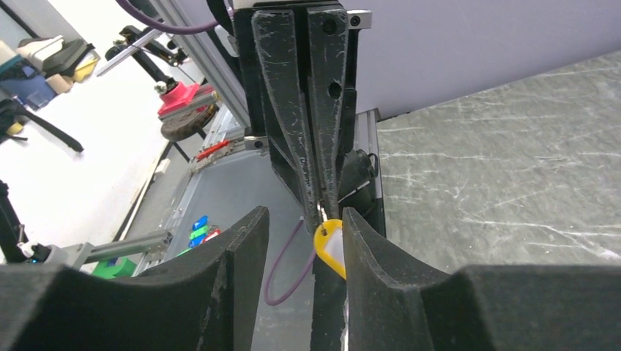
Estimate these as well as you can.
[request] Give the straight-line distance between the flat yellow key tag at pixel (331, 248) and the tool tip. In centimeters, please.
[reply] 2.4 cm.
